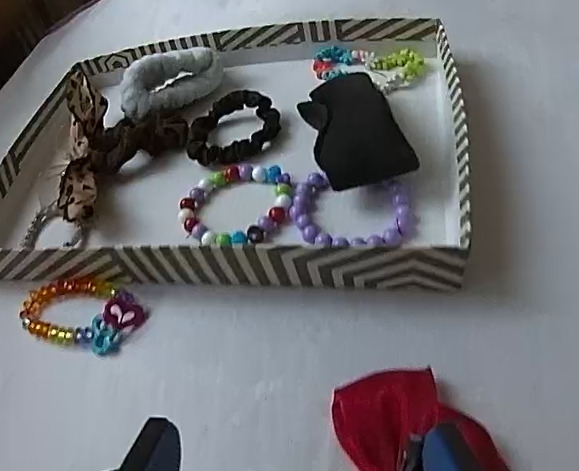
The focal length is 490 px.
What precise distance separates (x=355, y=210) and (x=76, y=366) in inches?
7.01

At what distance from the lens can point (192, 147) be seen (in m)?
0.32

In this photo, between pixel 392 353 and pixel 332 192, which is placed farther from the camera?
pixel 332 192

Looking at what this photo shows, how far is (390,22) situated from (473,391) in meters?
0.28

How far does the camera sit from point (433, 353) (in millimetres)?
213

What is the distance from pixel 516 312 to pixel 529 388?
4.0 cm

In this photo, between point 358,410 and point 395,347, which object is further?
point 395,347

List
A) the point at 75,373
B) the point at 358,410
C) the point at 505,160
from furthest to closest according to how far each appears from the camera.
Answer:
the point at 505,160, the point at 75,373, the point at 358,410

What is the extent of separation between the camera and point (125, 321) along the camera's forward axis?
0.823 feet

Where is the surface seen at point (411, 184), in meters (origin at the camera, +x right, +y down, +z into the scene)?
(0.070, -0.031, 0.278)

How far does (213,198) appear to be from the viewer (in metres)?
0.30

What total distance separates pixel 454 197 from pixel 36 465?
26.8 cm

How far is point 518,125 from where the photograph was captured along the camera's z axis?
0.982ft

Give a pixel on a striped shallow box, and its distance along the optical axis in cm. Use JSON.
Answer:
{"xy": [241, 269], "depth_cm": 24.2}

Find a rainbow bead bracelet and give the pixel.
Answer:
[63, 329]

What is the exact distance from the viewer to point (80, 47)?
1.601 ft

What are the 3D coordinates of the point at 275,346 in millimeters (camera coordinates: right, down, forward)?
(-7, 53, 230)

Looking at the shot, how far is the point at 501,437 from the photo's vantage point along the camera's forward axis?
0.18 meters

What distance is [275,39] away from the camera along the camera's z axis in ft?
1.24
